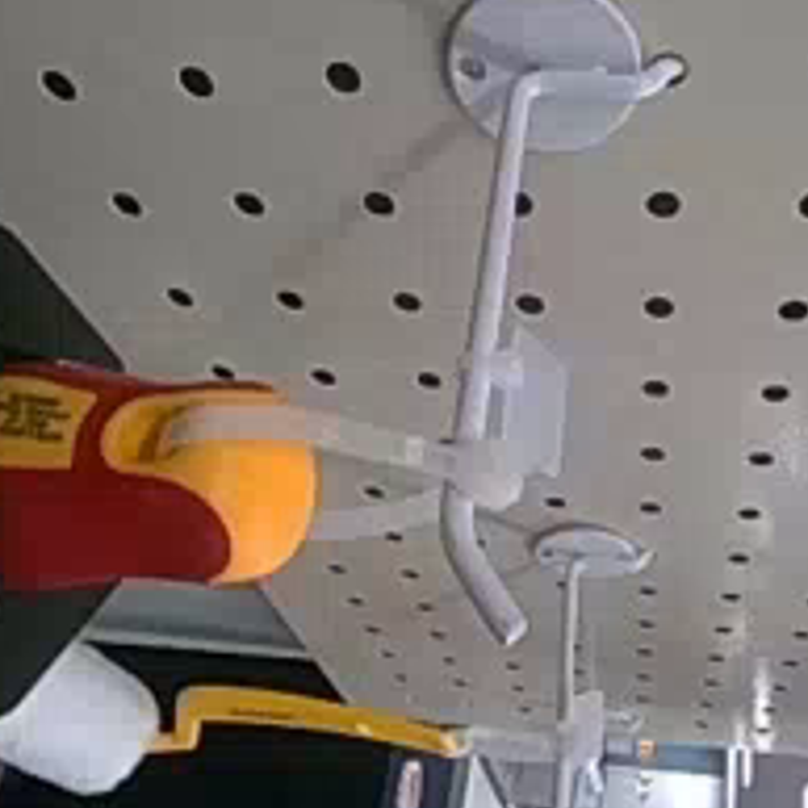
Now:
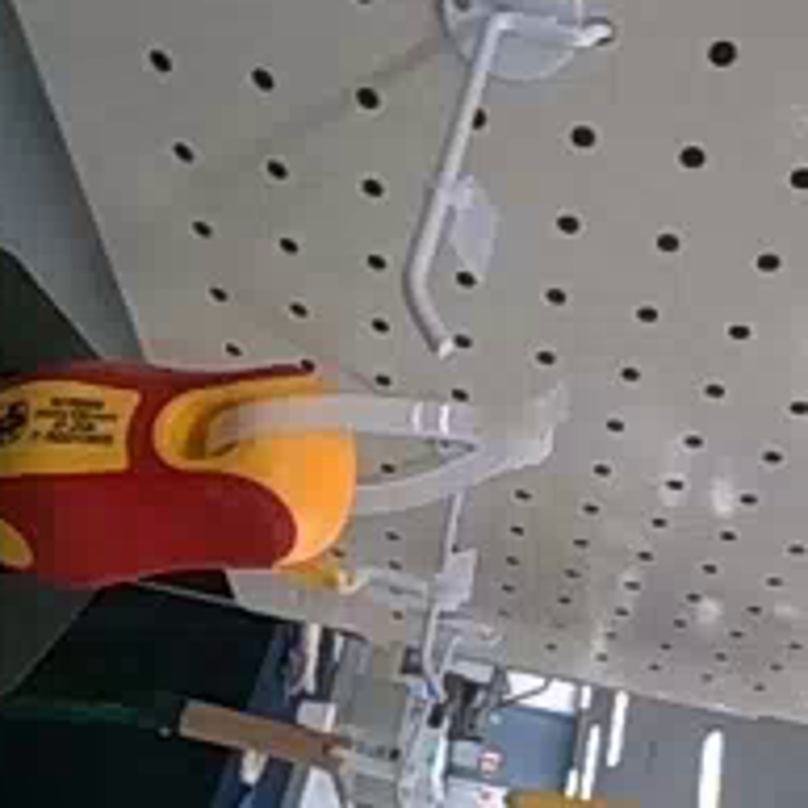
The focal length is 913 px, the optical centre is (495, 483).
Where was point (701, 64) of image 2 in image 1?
out of view
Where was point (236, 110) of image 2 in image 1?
[227, 243]
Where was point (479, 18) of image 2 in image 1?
[502, 86]
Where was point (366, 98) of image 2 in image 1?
[377, 204]
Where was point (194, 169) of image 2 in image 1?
[198, 312]
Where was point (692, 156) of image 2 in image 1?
out of view
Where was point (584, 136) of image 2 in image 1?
[663, 202]
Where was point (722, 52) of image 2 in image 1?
out of view
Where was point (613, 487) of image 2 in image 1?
[754, 573]
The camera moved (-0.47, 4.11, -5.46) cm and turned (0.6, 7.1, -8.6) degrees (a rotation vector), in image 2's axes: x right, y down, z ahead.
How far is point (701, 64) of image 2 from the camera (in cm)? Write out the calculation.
Match in image 1: out of view, so can't triangulate
Depth ≈ 21.3 cm
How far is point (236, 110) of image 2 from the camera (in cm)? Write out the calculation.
Match in image 1: (227, 243)
Lens distortion: small
Without the rotation = (227, 243) rotated by (-0.6, -7.1, 8.6) degrees = (141, 196)
Shift in x = 141 − 236 = -95 px
Pixels from centre = 141 − 495 = -354 px
Depth = (focal length × move right − pixels from centre × move ahead) ÷ shift = (913 × (-0.47) − (-354) × (-5.46)) ÷ (-95) = (-429.11 − 1932.84) ÷ (-95) = -2361.95 ÷ (-95) = 24.9 cm
